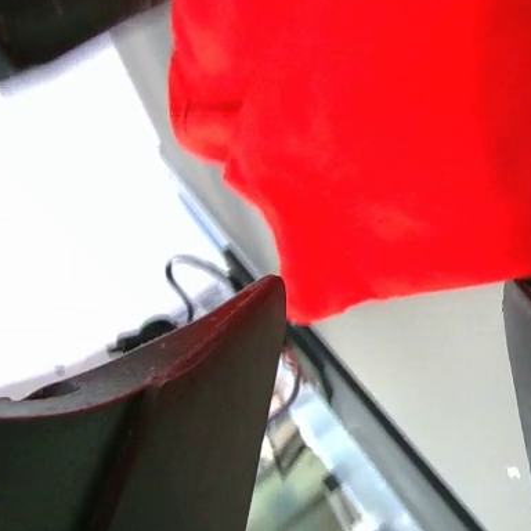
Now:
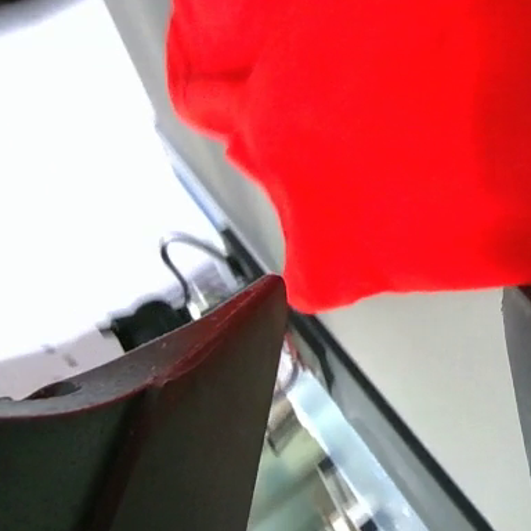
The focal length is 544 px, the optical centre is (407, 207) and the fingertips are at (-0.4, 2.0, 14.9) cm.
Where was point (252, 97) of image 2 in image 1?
[245, 123]
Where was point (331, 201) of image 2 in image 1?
[319, 217]
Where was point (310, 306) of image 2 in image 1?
[304, 316]
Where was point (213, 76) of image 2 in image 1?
[210, 107]
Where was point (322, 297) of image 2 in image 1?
[317, 308]
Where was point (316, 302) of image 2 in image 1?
[310, 312]
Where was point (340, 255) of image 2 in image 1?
[331, 266]
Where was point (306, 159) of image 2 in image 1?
[294, 181]
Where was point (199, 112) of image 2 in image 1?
[198, 141]
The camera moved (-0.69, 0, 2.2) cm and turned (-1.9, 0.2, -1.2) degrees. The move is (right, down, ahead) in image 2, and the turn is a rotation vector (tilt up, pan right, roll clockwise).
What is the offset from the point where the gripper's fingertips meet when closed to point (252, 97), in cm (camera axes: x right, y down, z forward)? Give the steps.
Same point in image 1: (245, 123)
Lens distortion: small
Without the rotation = (245, 123) rotated by (1.9, -0.2, 1.2) degrees = (244, 101)
Disparity in x = 244 − 252 = -8 px, too small to triangulate
Depth ≈ 19.8 cm
Right of the camera = (x − centre x) × depth / focal length = (252 − 407) × 19.8 / 544 = -5.6 cm
Down from the camera = (y − centre y) × depth / focal length = (97 − 207) × 19.8 / 544 = -4.0 cm
Offset = (right, down, depth) − fingertips = (-5.6, -4.0, 19.8) − (-0.4, 2.0, 14.9) = (-5.2, -6.0, 4.9) cm
Would closing now pinch that exact spot? no
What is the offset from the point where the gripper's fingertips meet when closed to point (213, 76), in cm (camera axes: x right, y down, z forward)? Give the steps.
Same point in image 1: (210, 107)
Lens distortion: small
Without the rotation = (210, 107) rotated by (1.9, -0.2, 1.2) degrees = (209, 84)
Disparity in y = 84 − 76 = 8 px, too small to triangulate
Depth ≈ 24.0 cm
Right of the camera = (x − centre x) × depth / focal length = (213 − 407) × 24.0 / 544 = -8.6 cm
Down from the camera = (y − centre y) × depth / focal length = (76 − 207) × 24.0 / 544 = -5.8 cm
Offset = (right, down, depth) − fingertips = (-8.6, -5.8, 24.0) − (-0.4, 2.0, 14.9) = (-8.2, -7.8, 9.1) cm
Would closing now pinch that exact spot? no
